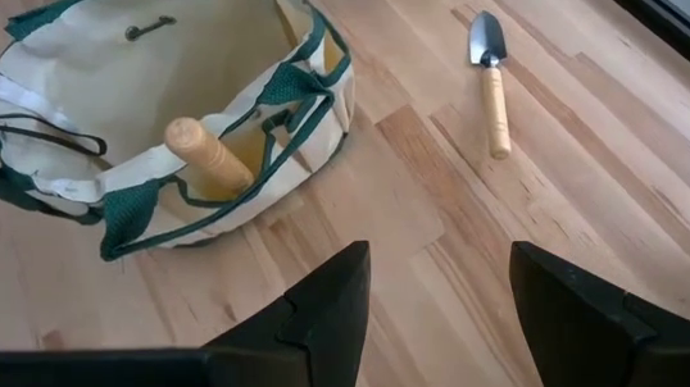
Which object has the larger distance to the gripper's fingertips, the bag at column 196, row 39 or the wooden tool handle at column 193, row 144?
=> the bag
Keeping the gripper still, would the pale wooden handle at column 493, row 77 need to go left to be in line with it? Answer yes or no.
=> yes
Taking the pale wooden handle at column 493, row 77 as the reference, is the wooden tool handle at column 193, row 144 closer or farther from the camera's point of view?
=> closer
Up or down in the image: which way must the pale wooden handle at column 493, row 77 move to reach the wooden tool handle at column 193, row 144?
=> down
